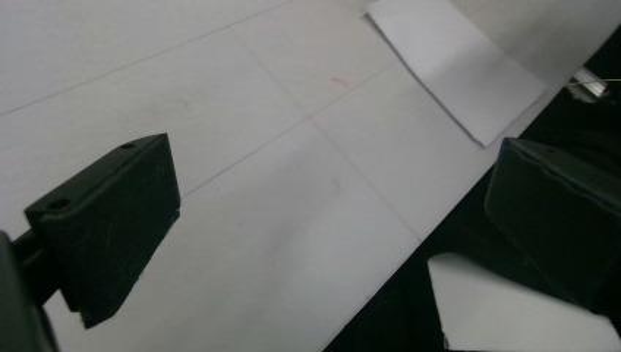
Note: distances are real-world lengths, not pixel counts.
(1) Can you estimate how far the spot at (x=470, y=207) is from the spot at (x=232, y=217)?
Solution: 0.171 metres or so.
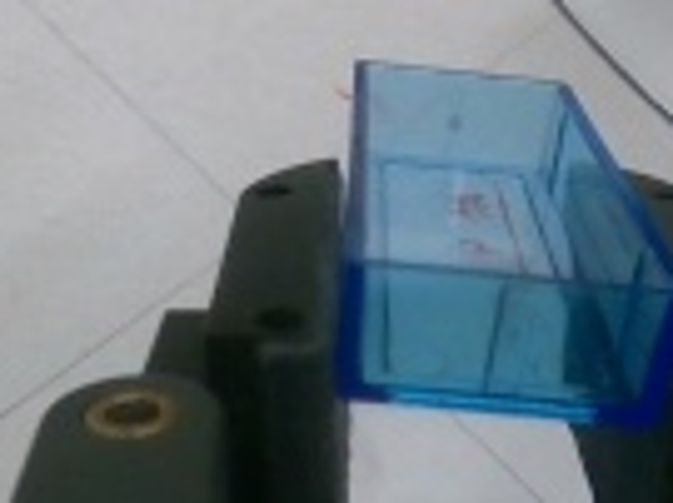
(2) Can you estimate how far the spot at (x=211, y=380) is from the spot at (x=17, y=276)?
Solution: 0.122 metres or so.
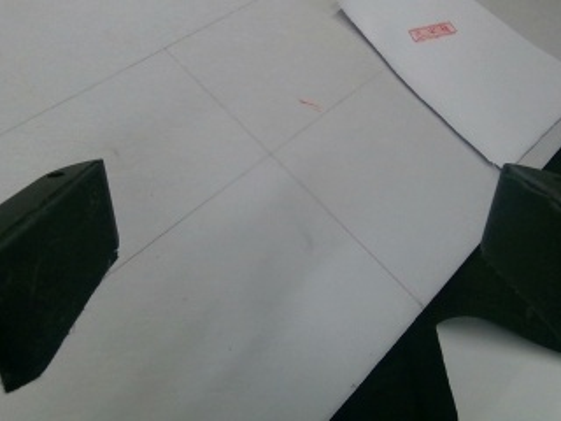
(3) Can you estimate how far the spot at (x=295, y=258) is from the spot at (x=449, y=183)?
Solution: 0.099 metres or so.
